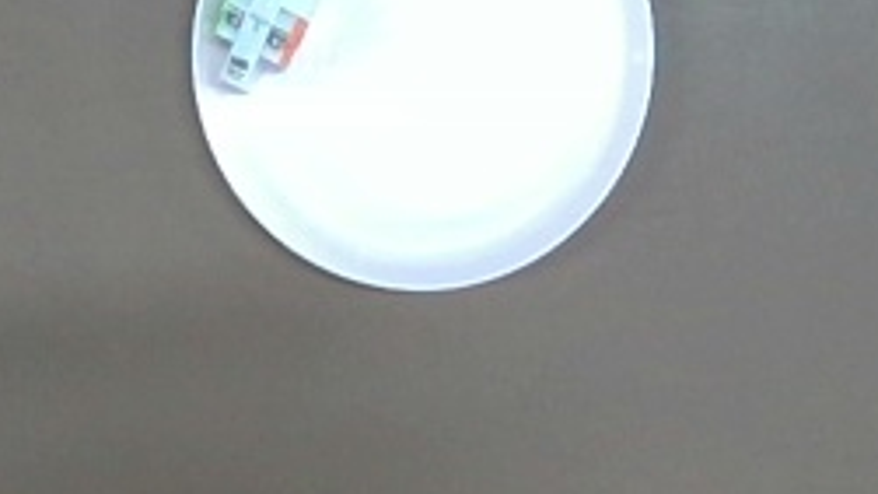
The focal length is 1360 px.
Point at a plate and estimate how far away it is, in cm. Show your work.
Location: (452, 120)
Edge pixels: (190, 52), (652, 52)
Size in pixels = 652 - 190 = 462 px
Physical size: about 18.5 cm
Depth = focal length * physical size / size in pixels = 1360 * 18.5 / 462 = 54.5 cm
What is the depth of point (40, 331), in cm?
58.6
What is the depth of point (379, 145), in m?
0.56
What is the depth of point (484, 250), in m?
0.57
